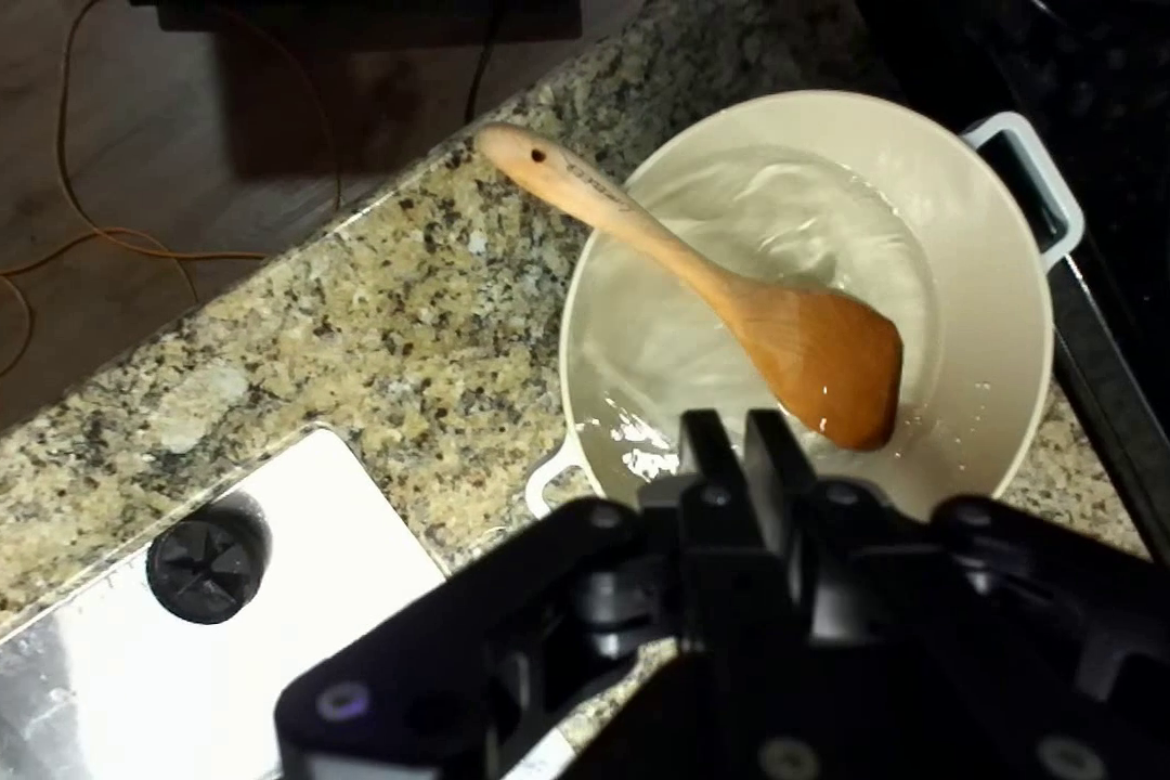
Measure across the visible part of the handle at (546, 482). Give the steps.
True span: about 4.0 cm
Endpoints: (529, 508), (576, 439)
Span in pixels = sqrt((576 - 529)^2 + (508 - 439)^2) = 83 px
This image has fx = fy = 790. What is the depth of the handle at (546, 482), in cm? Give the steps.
Distance from the camera = focal length * true span / span in pixels = 790 * 4.0 / 83 = 38.1 cm
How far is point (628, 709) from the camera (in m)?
0.087
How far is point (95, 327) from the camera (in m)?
1.229
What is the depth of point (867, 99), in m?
0.363
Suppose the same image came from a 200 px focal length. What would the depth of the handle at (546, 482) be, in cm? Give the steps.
Distance from the camera = focal length * true span / span in pixels = 200 * 4.0 / 83 = 9.6 cm
